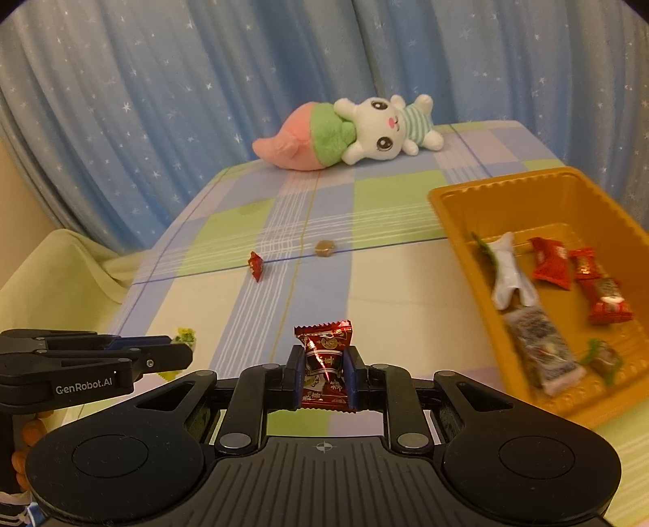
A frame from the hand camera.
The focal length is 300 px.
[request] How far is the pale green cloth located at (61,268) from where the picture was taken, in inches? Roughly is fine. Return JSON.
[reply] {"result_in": 36}
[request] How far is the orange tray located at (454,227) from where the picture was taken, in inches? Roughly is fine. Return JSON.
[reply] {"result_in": 10}
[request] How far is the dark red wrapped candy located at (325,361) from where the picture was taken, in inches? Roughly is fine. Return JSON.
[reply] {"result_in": 6}
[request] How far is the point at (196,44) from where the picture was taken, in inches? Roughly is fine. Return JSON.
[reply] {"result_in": 22}
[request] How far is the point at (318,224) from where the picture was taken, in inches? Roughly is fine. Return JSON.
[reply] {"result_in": 17}
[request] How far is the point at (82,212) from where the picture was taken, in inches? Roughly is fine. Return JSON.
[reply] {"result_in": 40}
